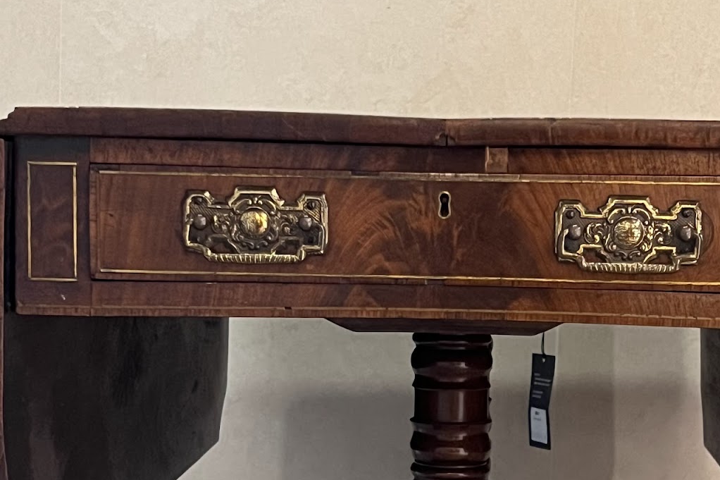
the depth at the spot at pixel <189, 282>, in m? 1.35
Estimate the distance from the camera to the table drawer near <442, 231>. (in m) 1.35
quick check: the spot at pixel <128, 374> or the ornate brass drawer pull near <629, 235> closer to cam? ornate brass drawer pull near <629, 235>
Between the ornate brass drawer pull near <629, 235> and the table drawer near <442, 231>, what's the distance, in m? 0.15
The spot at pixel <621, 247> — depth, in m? 1.34
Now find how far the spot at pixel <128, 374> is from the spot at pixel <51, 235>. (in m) 0.36
